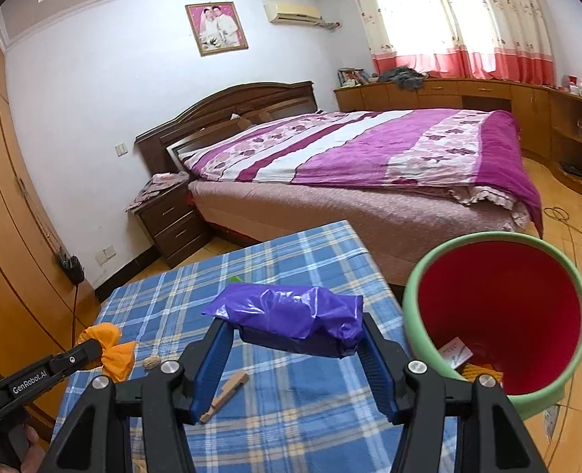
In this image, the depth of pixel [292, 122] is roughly 85.8 in.
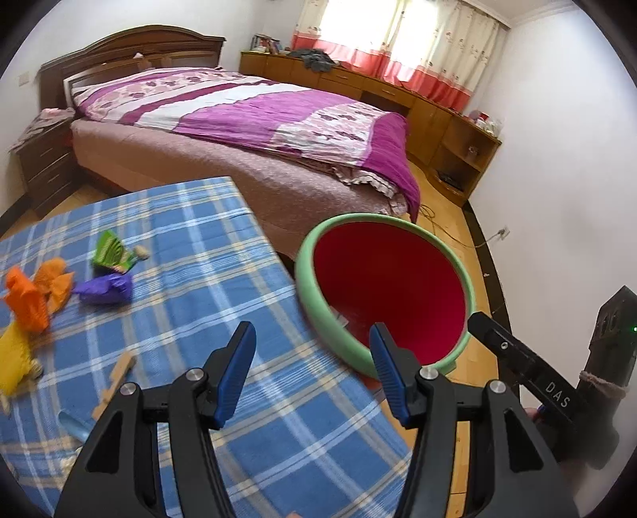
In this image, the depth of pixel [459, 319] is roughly 11.3 in.
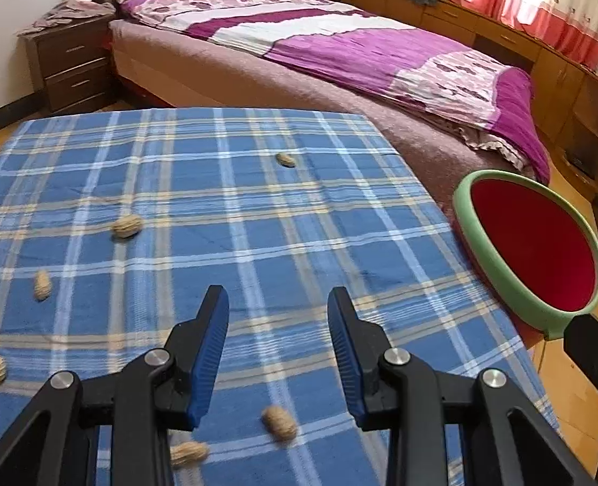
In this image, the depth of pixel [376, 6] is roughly 99.2 in.
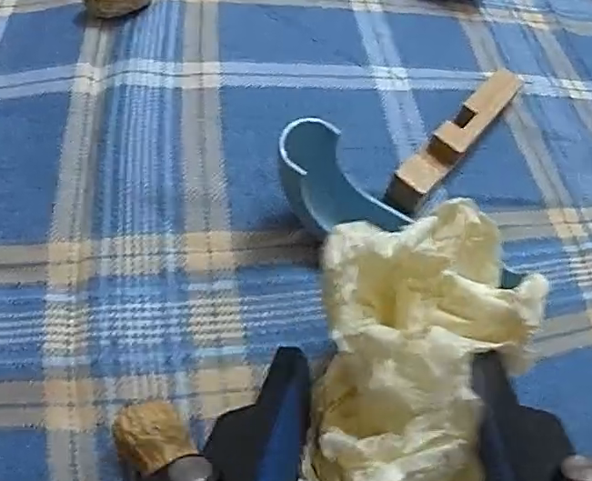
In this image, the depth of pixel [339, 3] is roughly 8.4 in.
